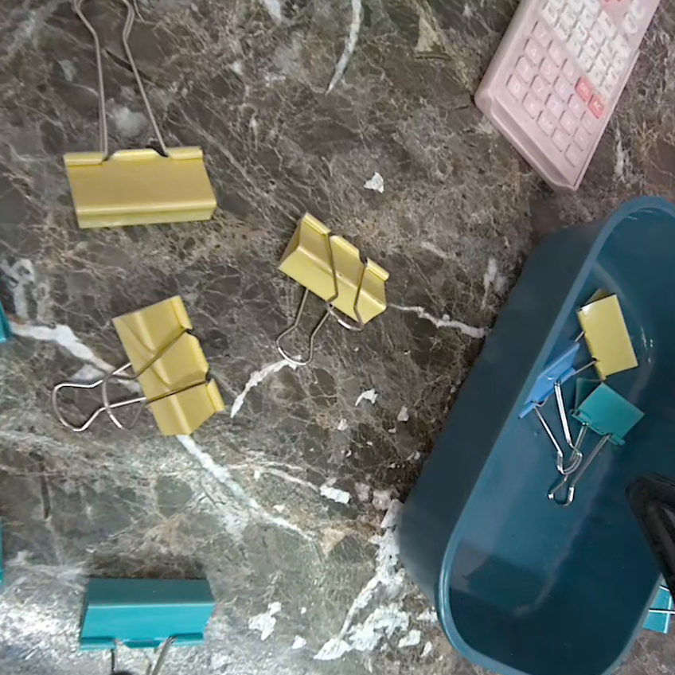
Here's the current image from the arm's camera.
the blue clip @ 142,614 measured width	1 inch
